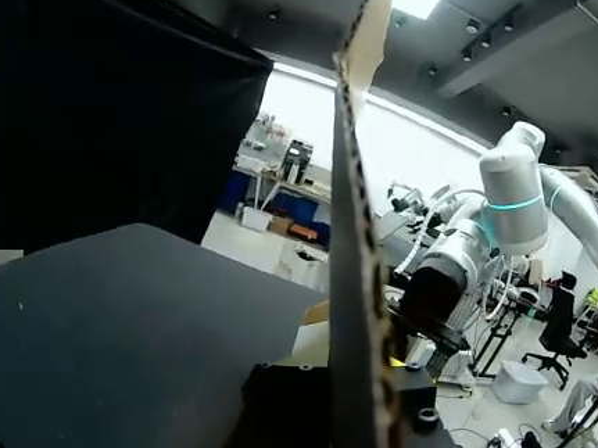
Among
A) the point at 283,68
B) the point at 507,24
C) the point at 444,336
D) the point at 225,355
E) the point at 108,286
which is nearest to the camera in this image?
the point at 444,336

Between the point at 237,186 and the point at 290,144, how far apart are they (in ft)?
3.416

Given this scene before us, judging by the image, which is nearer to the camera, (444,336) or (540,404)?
(444,336)

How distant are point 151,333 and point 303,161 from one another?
13.841ft

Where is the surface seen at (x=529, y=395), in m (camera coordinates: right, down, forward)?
(1.713, 1.344, 1.429)

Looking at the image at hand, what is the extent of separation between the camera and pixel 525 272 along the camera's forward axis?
11.695 ft

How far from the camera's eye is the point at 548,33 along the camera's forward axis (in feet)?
4.476

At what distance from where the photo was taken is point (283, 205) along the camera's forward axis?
4541 millimetres

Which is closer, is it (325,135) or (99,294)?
(99,294)

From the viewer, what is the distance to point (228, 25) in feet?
13.920

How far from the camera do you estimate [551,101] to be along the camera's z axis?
2.725 m

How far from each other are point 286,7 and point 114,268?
15.491ft

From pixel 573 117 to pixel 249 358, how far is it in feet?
16.157

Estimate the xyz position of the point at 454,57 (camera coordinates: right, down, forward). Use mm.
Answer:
(2107, -2415, 3244)

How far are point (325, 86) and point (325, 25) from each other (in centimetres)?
111.2

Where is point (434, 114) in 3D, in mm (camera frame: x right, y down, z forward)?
(2126, -1793, 4107)

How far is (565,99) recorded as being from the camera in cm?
242.0

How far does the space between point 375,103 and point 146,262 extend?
187.23 inches

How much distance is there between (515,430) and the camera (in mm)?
1160

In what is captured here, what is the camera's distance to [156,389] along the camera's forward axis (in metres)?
0.266

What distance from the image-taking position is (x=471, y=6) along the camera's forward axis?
2.009 m

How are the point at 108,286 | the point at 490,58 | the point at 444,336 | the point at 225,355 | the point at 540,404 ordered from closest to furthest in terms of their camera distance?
the point at 444,336
the point at 225,355
the point at 108,286
the point at 540,404
the point at 490,58

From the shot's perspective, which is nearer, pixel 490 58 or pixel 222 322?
pixel 222 322
